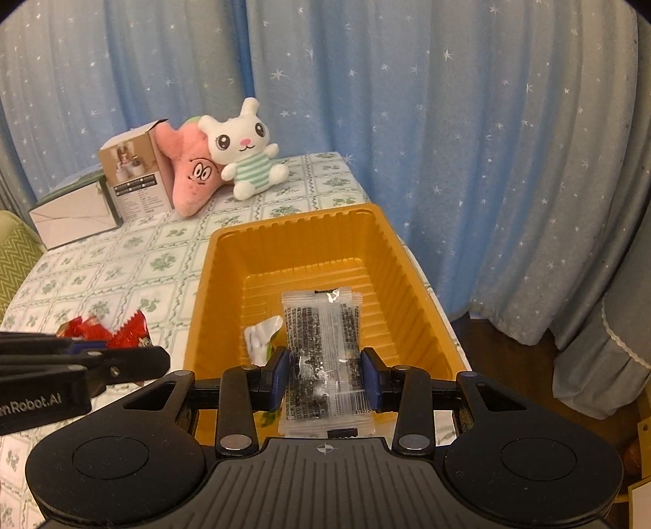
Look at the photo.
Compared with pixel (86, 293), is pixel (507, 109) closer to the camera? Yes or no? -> no
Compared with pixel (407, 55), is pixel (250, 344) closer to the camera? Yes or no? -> yes
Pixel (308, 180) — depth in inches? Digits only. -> 23.0
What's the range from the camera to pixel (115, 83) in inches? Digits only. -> 24.4
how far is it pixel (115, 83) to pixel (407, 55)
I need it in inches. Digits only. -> 33.3
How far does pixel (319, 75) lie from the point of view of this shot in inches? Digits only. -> 23.0
